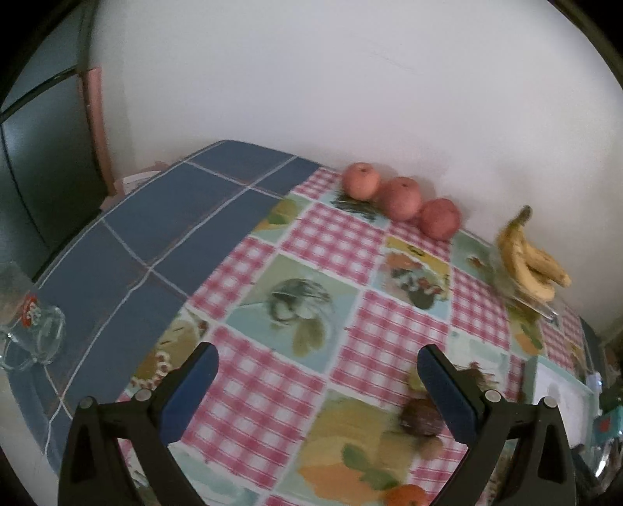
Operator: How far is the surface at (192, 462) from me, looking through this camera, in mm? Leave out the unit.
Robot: 139
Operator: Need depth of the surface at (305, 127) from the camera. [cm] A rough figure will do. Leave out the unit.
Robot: 43
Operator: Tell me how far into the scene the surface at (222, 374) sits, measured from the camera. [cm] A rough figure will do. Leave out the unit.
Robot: 20
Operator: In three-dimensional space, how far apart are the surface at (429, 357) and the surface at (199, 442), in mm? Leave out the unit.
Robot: 199
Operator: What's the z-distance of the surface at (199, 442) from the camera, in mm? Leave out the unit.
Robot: 153
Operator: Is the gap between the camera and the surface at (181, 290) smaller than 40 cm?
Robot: Yes
